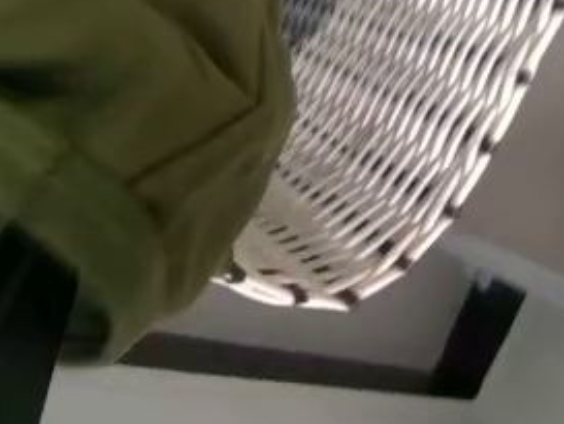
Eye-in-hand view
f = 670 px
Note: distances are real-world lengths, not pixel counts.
Input: how far the spot at pixel column 430, row 296 from the spot at pixel column 496, row 367
Round it. Reply in plain English.
Output: A string stretched from the spot at pixel column 430, row 296 to the spot at pixel column 496, row 367 would measure 0.15 meters.
Input: Which is nearest the camera out of the spot at pixel column 383, row 234 and the spot at pixel column 439, row 371? Reply in plain English.
Output: Of the spot at pixel column 383, row 234 and the spot at pixel column 439, row 371, the shallower in depth is the spot at pixel column 383, row 234.
Input: How far from the camera would you say the spot at pixel column 496, row 367 is? Round it. Reply in plain English.
Output: The camera sees the spot at pixel column 496, row 367 at a depth of 1.04 meters.
Input: distance camera the spot at pixel column 511, row 379
Round it. Reply in plain English.
Output: The depth of the spot at pixel column 511, row 379 is 1.02 meters.
Input: What's the z-distance of the spot at pixel column 430, row 296 from the camera? Round it. Reply in plain English.
Output: From the viewpoint of this photo, the spot at pixel column 430, row 296 is 1.07 meters away.
